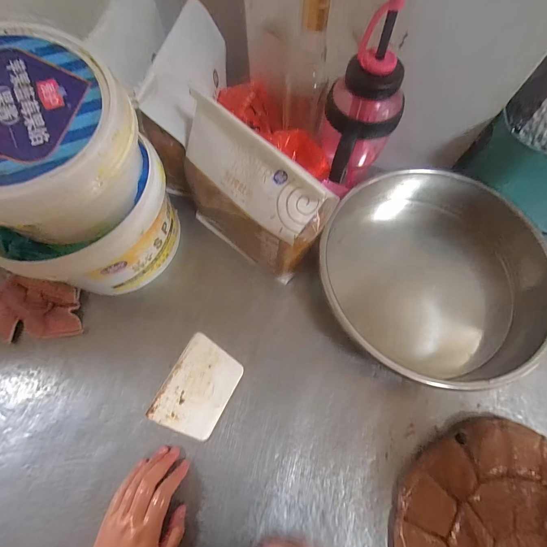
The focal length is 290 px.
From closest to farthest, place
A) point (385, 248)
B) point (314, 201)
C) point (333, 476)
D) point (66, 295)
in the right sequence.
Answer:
1. point (314, 201)
2. point (333, 476)
3. point (66, 295)
4. point (385, 248)

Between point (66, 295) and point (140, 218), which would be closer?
point (140, 218)

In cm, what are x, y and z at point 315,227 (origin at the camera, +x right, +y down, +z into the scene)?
(5.5, -6.0, 38.1)

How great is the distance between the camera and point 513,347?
0.414 meters

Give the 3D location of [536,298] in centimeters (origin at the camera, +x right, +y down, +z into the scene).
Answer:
(38.0, 3.6, 41.8)

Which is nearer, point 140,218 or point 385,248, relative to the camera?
point 140,218

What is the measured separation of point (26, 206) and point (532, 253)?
631 mm

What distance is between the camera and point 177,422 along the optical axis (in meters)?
0.398

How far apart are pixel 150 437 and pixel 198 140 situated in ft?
1.336

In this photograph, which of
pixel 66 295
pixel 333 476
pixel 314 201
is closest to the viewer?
pixel 314 201

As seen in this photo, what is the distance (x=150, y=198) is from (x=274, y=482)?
0.398 metres

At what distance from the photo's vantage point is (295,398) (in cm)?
41.6

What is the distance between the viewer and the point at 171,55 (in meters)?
0.388

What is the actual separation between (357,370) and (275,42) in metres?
0.502

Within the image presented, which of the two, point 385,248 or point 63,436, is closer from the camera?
point 63,436

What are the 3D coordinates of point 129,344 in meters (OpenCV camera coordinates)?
(-0.218, 0.107, 0.439)

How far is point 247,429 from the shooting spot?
1.316 feet

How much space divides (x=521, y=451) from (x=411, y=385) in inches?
5.56

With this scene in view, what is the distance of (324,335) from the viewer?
0.449 m

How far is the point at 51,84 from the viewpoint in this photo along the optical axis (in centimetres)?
28.5

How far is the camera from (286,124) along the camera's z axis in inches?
18.32

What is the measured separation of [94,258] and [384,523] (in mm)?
480

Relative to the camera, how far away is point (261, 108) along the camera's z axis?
1.563 ft
